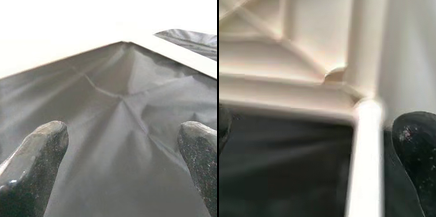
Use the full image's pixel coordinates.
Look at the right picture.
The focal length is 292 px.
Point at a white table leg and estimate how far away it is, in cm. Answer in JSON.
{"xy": [362, 190], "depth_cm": 22.7}
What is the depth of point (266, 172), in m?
0.301
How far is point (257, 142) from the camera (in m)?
0.373
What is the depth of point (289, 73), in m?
0.467
